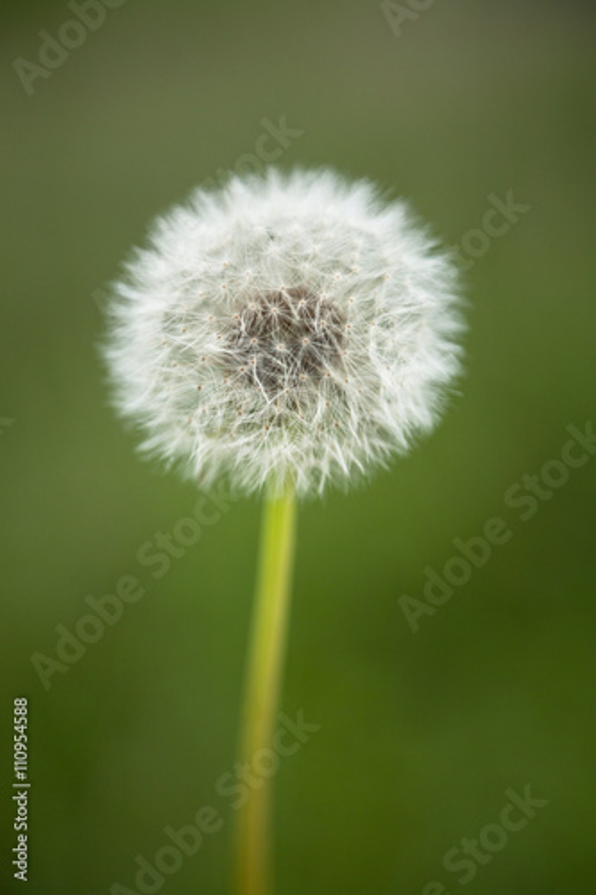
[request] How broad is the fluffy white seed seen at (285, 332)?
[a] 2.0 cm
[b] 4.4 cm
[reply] [b]
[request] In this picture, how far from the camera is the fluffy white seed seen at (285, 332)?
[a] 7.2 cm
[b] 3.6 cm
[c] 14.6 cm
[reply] [c]
